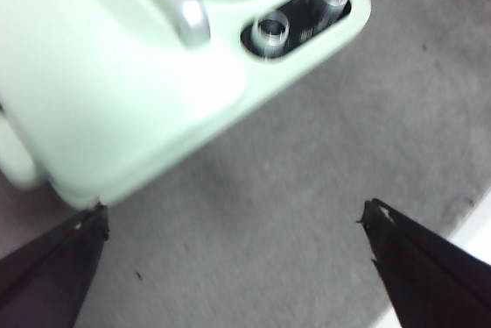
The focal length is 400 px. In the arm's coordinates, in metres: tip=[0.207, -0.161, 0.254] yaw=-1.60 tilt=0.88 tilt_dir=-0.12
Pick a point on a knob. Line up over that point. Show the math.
Knob: at (271, 27)
Spot straight below the gripper: (207, 295)
Error right in the picture ≈ 0.047 m
Error up in the picture ≈ 0.214 m
Picture right, in the arm's axes = (cos(yaw), sin(yaw)) = (cos(-1.60), sin(-1.60)) = (-0.029, -1.000)
Picture up, in the arm's axes = (-sin(yaw), cos(yaw)) = (1.000, -0.029)
Move = error right · picture right + error up · picture up = 0.047 · (-0.029, -1.000) + 0.214 · (1.000, -0.029) = (0.213, -0.053) m
New position = tip + move = (0.207, -0.161) + (0.213, -0.053) = (0.420, -0.214) m
Length of the move = √(0.213² + (-0.053)²) = 0.219 m
Lined up to begin with (within 0.02 m)? 0.219 ≥ 0.02, so no
